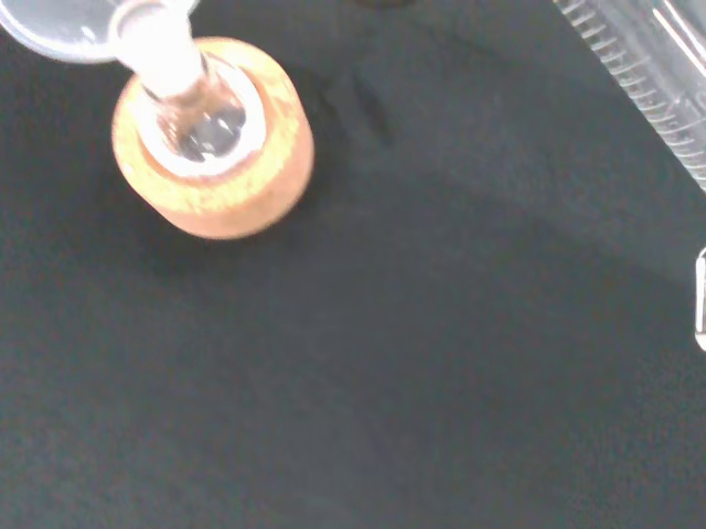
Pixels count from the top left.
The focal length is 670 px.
I want to know how far the spot at pixel (x=266, y=177) is from the camera. (in cm) Say it as you would aloud.
twenty-seven centimetres
I want to know how far the spot at pixel (x=557, y=494) is from the camera. (in cm) Say it as you would aloud.
twenty-five centimetres
I want to know how far the spot at pixel (x=282, y=304) is from the camera. (in cm) Say it as you would aloud.
twenty-eight centimetres
I want to know how far the spot at pixel (x=290, y=485) is from the camera. (in cm) Say it as you would aloud.
twenty-six centimetres
I want to know how far the spot at pixel (x=106, y=308) is from the camera. (in cm) Say it as you would aloud.
twenty-nine centimetres
I want to know how far the spot at pixel (x=288, y=344) is from the camera. (in cm) Say it as you would aloud.
twenty-eight centimetres
